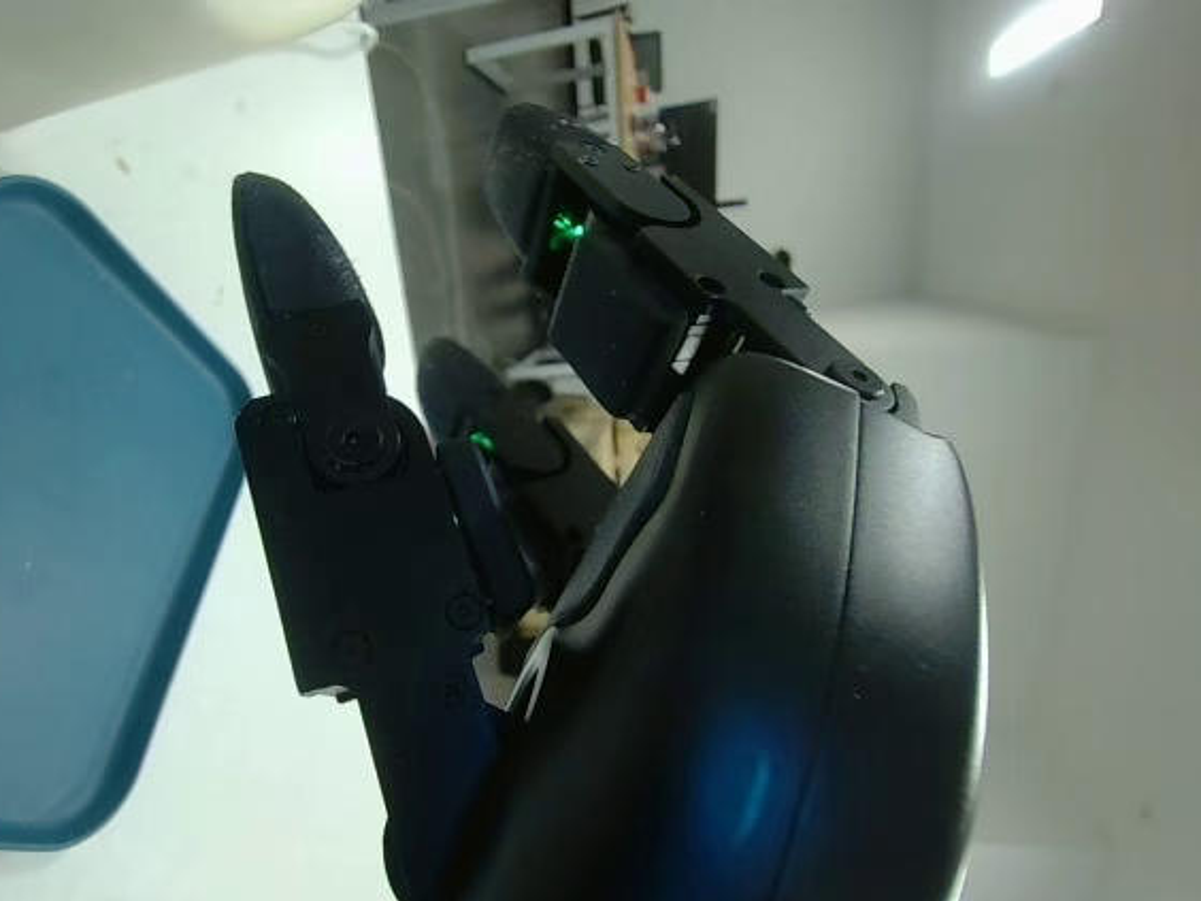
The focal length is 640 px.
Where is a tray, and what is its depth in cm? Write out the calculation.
Pixel: (18, 533)
Endpoints: (57, 188), (57, 848)
Size in the image = 848 - 188 = 660 px
Actual size ≈ 26.2 cm
Distance from the camera = focal length * actual size / size in the image = 640 * 26.2 / 660 = 25.4 cm
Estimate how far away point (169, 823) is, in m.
0.308
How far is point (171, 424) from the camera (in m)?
0.311
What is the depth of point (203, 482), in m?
0.331
